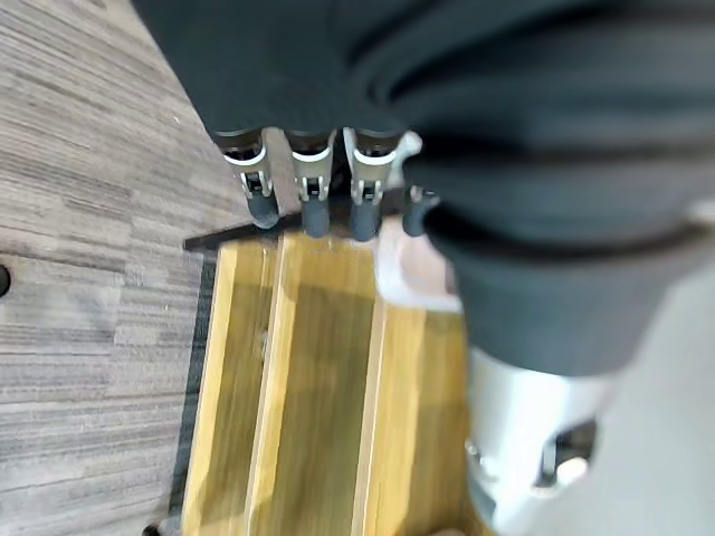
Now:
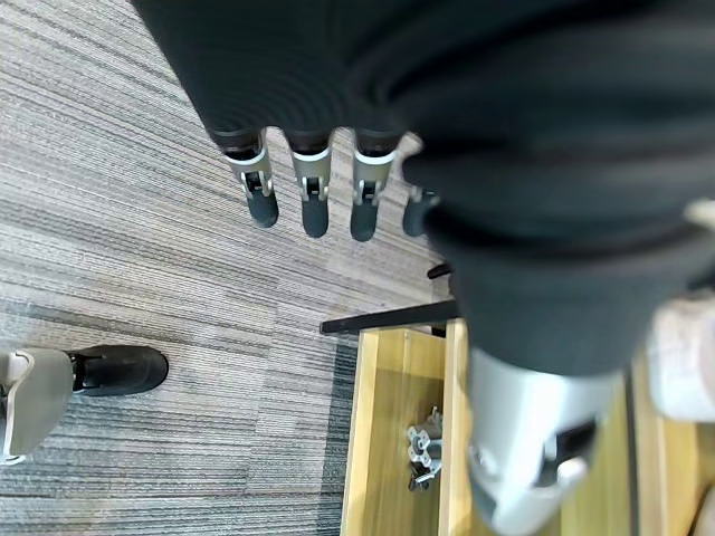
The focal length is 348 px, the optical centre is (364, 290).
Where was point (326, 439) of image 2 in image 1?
[192, 347]
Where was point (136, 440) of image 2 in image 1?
out of view
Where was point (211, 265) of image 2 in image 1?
[44, 169]
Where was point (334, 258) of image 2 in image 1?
[198, 172]
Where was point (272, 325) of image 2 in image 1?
[127, 240]
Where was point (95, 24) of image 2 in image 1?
out of view
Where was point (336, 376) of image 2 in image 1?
[202, 292]
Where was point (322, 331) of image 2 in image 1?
[185, 247]
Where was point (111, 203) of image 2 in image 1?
out of view
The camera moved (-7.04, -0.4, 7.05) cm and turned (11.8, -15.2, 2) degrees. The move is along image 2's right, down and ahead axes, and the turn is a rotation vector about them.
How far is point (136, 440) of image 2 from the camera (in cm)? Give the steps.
Match in image 1: out of view, so can't triangulate
Estimated depth ≈ 47.1 cm
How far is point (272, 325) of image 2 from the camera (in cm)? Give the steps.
Match in image 1: (127, 240)
Lens distortion: small
With the camera's turn undone = (127, 240) rotated by (-11.8, 15.2, -2) degrees = (245, 320)
Shift in x = 245 − 272 = -27 px
Pixels from centre = 245 − 364 = -119 px
Depth = (focal length × move right − pixels from centre × move ahead) / shift = (348 × (-7.04) − (-119) × 7.05) / (-27) = (-2449.92 − (-838.95)) / (-27) = -1610.97 / (-27) = 59.7 cm
